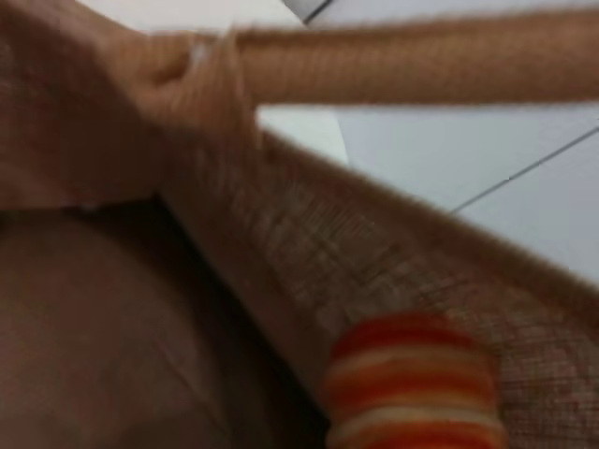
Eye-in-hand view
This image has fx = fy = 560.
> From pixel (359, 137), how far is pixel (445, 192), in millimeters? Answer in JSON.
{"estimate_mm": 147}
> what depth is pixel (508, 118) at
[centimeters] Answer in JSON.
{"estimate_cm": 49.3}
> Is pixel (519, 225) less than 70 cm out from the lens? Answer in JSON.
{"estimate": true}
